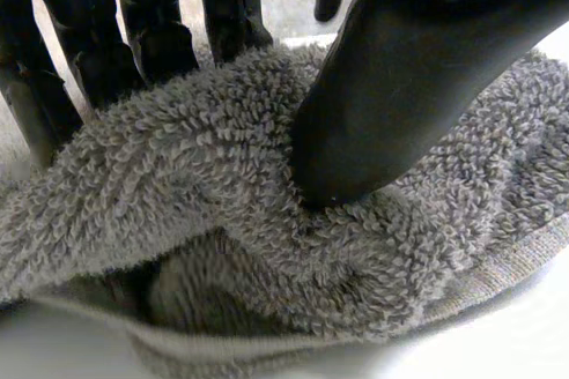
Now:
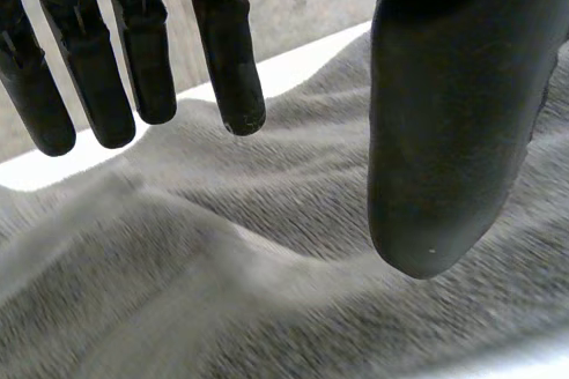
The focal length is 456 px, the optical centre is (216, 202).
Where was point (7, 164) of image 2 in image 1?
out of view
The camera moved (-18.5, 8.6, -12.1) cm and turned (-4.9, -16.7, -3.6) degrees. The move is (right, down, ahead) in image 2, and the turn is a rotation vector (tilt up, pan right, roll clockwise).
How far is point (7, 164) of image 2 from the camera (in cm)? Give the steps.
In image 1: out of view, so can't triangulate
Estimated depth ~ 59.4 cm
